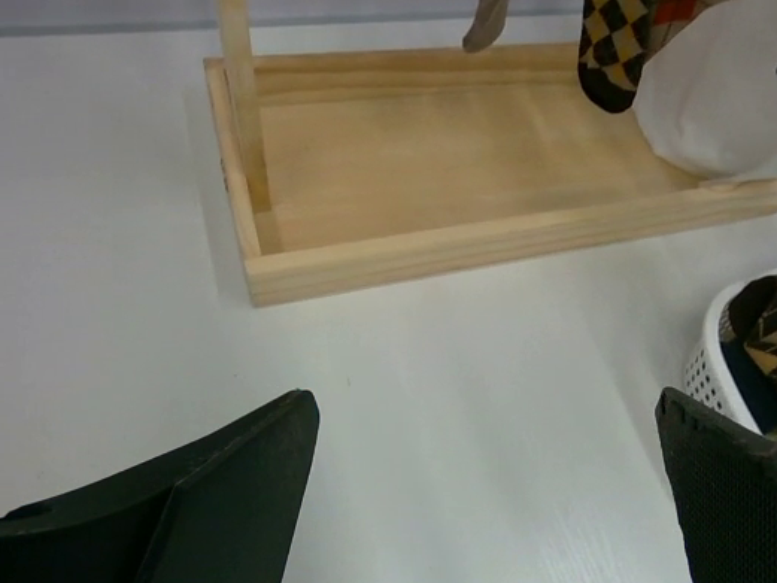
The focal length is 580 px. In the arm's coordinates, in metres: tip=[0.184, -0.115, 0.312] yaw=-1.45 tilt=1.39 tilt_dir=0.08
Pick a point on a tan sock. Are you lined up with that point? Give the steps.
Tan sock: at (494, 23)
Where the gripper would land, going straight down: (394, 564)
Error right in the picture ≈ 0.042 m
Error up in the picture ≈ 0.402 m
Picture right, in the arm's axes = (cos(yaw), sin(yaw)) = (cos(-1.45), sin(-1.45)) = (0.121, -0.993)
Picture up, in the arm's axes = (-sin(yaw), cos(yaw)) = (0.993, 0.121)
Move = error right * picture right + error up * picture up = 0.042 * (0.121, -0.993) + 0.402 * (0.993, 0.121) = (0.404, 0.007) m
Target = tip + move = (0.184, -0.115) + (0.404, 0.007) = (0.588, -0.108) m
Distance to move = sqrt(0.404^2 + 0.007^2) = 0.404 m
Lined up (within 0.02 m)? 0.404 >= 0.02, so no
